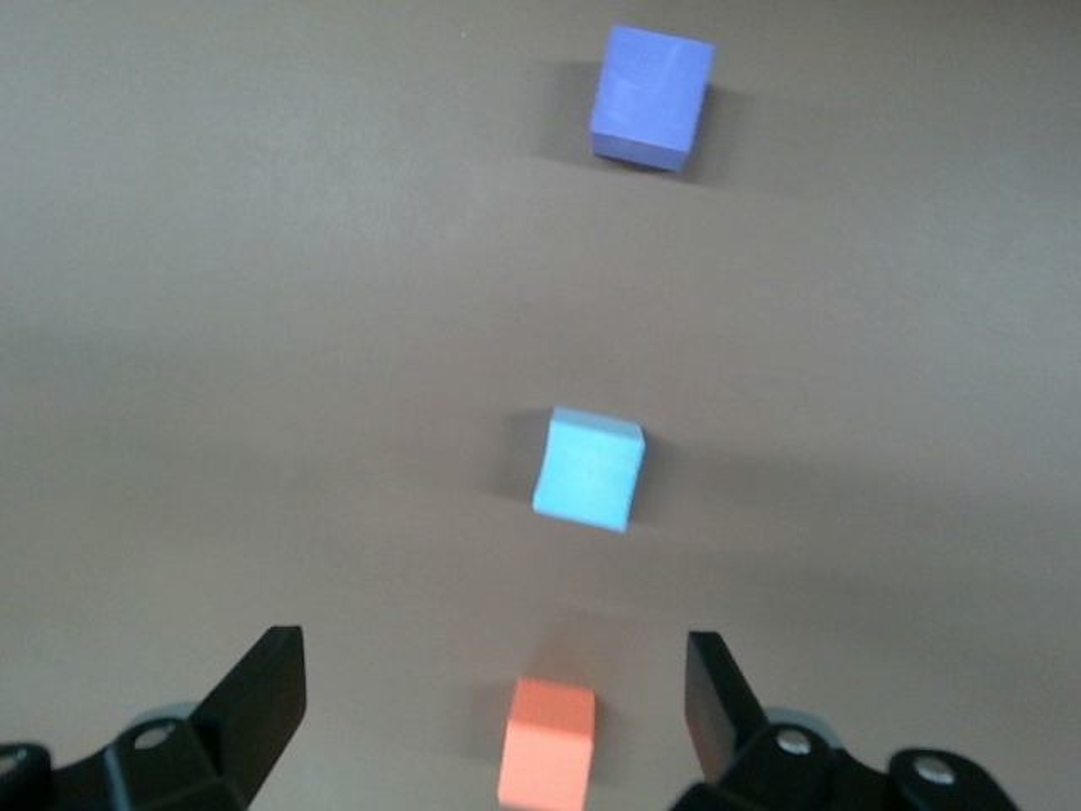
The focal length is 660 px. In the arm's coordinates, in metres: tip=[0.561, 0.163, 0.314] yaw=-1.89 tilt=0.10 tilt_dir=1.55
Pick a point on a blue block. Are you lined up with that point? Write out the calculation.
Blue block: pixel (588, 472)
Where the gripper would land: (562, 442)
Error right in the image ≈ 0.017 m
Error up in the image ≈ -0.019 m
Image right, in the arm's axes = (cos(yaw), sin(yaw)) = (cos(-1.89), sin(-1.89)) = (-0.314, -0.949)
Image up, in the arm's axes = (-sin(yaw), cos(yaw)) = (0.949, -0.314)
Move = error right × image right + error up × image up = 0.017 × (-0.314, -0.949) + (-0.019) × (0.949, -0.314) = (-0.023, -0.010) m
Goal = tip + move = (0.561, 0.163) + (-0.023, -0.010) = (0.538, 0.153) m
Distance to move = √((-0.023)² + (-0.010)²) = 0.025 m
Lined up (within 0.02 m)? 0.025 ≥ 0.02, so no
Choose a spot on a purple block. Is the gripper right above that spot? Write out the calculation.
Purple block: pixel (651, 97)
Where the gripper would land: (562, 442)
Error right in the image ≈ 0.053 m
Error up in the image ≈ 0.206 m
Image right, in the arm's axes = (cos(yaw), sin(yaw)) = (cos(-1.89), sin(-1.89)) = (-0.314, -0.949)
Image up, in the arm's axes = (-sin(yaw), cos(yaw)) = (0.949, -0.314)
Move = error right × image right + error up × image up = 0.053 × (-0.314, -0.949) + 0.206 × (0.949, -0.314) = (0.179, -0.115) m
Goal = tip + move = (0.561, 0.163) + (0.179, -0.115) = (0.740, 0.048) m
Distance to move = √(0.179² + (-0.115)²) = 0.213 m
Lined up (within 0.02 m)? 0.213 ≥ 0.02, so no
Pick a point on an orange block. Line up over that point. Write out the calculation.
Orange block: pixel (549, 762)
Where the gripper would land: (562, 442)
Error right in the image ≈ -0.011 m
Error up in the image ≈ -0.231 m
Image right, in the arm's axes = (cos(yaw), sin(yaw)) = (cos(-1.89), sin(-1.89)) = (-0.314, -0.949)
Image up, in the arm's axes = (-sin(yaw), cos(yaw)) = (0.949, -0.314)
Move = error right × image right + error up × image up = -0.011 × (-0.314, -0.949) + (-0.231) × (0.949, -0.314) = (-0.216, 0.083) m
Goal = tip + move = (0.561, 0.163) + (-0.216, 0.083) = (0.345, 0.246) m
Distance to move = √((-0.216)² + 0.083²) = 0.231 m
Lined up before the move (within 0.02 m)? 0.231 ≥ 0.02, so no
